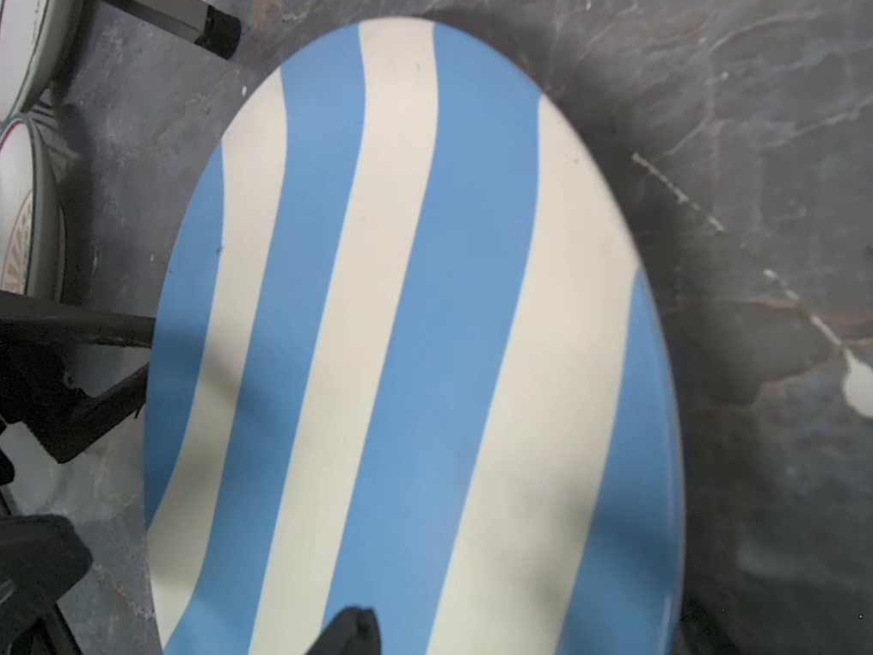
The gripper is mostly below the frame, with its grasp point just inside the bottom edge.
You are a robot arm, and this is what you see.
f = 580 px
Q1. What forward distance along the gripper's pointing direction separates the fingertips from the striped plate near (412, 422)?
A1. 4.6 cm.

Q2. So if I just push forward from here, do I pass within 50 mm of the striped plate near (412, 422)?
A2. Yes.

